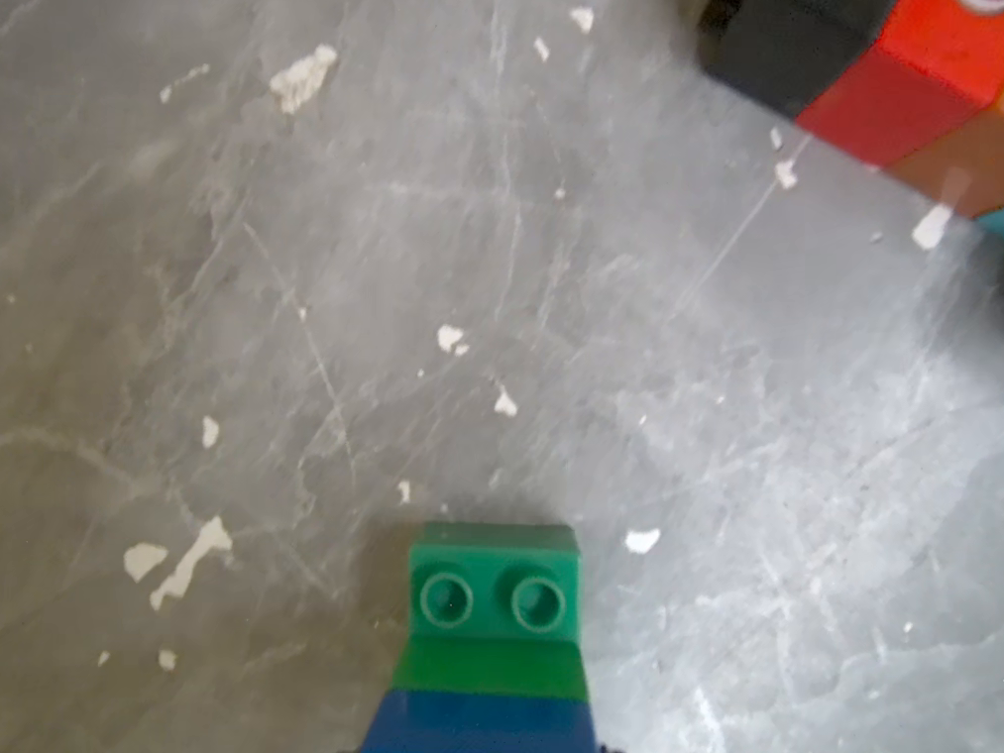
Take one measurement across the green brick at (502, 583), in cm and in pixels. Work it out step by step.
True size: about 2.9 cm
Endpoints: (411, 581), (578, 585)
Apparent size = sqrt((578 - 411)^2 + (585 - 581)^2) = 167 px
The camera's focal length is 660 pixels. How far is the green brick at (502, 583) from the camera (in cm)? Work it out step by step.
Depth = focal length * true size / apparent size = 660 * 2.9 / 167 = 11.5 cm
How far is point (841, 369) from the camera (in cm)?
13.1
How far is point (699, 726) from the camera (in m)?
0.137
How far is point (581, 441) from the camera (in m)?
0.136
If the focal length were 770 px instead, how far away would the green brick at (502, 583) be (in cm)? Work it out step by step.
Depth = focal length * true size / apparent size = 770 * 2.9 / 167 = 13.4 cm
